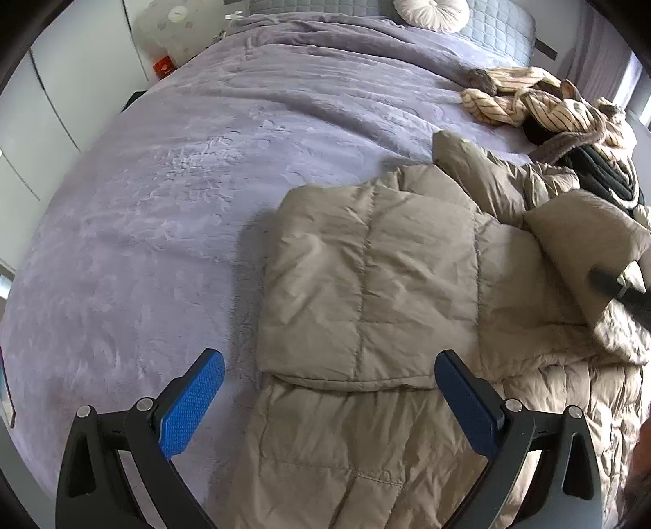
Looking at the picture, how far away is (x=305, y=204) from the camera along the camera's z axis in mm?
210

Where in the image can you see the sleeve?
(584, 236)

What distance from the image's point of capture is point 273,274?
18.9cm

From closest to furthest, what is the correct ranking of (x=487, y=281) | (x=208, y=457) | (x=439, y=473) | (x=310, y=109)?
(x=439, y=473) < (x=208, y=457) < (x=487, y=281) < (x=310, y=109)

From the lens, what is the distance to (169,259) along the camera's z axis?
0.231m

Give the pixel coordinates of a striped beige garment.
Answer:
[522, 104]

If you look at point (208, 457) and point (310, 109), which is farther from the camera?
point (310, 109)

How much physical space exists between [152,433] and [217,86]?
2.257 ft

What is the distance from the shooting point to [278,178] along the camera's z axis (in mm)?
284

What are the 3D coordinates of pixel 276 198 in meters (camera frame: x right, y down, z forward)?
(-0.053, -0.072, 0.267)

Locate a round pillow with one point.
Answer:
[428,12]

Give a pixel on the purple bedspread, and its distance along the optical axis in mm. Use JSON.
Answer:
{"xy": [182, 195], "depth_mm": 278}

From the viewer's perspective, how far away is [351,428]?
5.37 inches

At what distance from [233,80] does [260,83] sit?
102mm

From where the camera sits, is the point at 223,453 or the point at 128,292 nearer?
the point at 223,453

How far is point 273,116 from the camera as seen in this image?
1.192 feet

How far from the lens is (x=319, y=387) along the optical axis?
15.1 cm

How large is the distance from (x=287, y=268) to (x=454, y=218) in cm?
14.9

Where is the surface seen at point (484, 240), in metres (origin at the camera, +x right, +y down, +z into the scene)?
(0.141, -0.023, 0.193)

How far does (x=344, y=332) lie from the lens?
166mm

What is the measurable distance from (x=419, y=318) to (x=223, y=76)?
0.739 metres

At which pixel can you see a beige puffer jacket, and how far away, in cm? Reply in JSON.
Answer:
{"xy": [367, 276], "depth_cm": 18.4}
